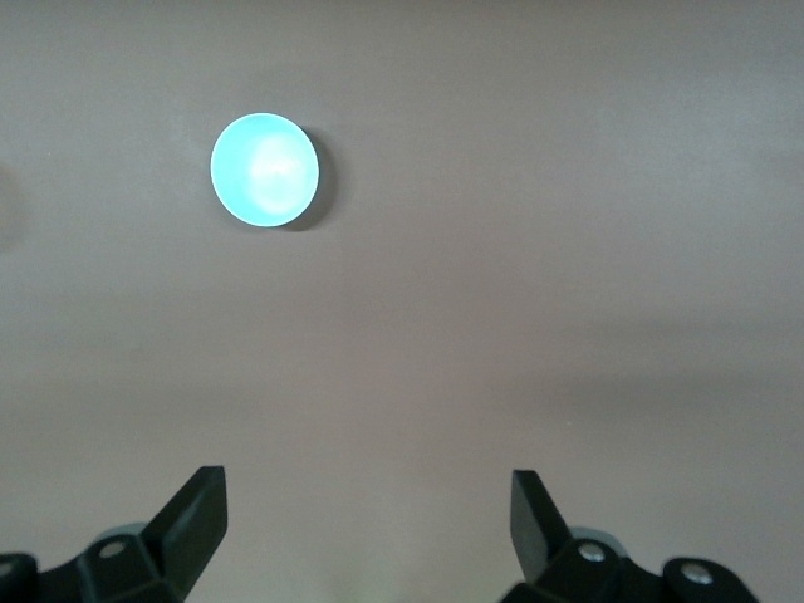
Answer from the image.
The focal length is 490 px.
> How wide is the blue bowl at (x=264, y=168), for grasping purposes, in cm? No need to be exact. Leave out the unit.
12
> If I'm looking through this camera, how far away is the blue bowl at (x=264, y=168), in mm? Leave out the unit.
565
